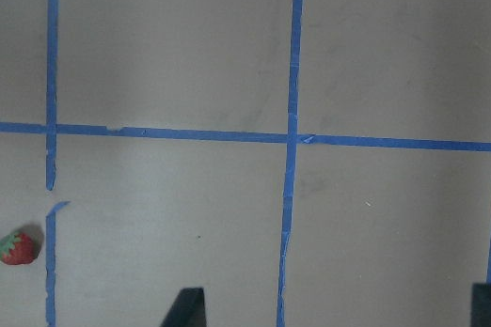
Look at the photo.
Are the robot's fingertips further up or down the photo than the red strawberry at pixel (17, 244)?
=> down
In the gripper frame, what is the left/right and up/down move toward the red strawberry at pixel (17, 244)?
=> 29.5 cm to the left; 7.4 cm down
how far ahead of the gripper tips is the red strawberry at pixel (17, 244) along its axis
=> 25.7 cm
